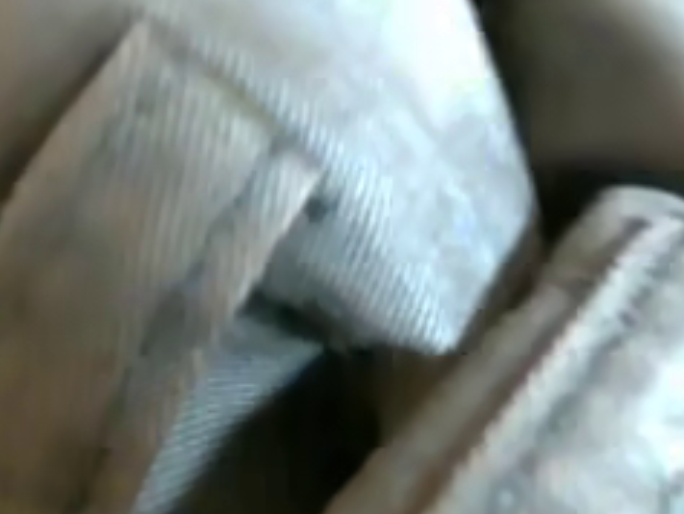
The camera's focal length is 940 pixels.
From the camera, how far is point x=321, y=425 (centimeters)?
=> around 9.5 cm
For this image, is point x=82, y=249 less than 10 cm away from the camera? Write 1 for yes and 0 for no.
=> 1
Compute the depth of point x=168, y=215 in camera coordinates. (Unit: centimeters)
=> around 8.0 cm
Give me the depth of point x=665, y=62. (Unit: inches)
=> around 3.8 in
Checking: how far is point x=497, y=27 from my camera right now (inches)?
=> around 4.1 in
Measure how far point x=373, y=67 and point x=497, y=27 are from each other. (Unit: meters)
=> around 0.023 m
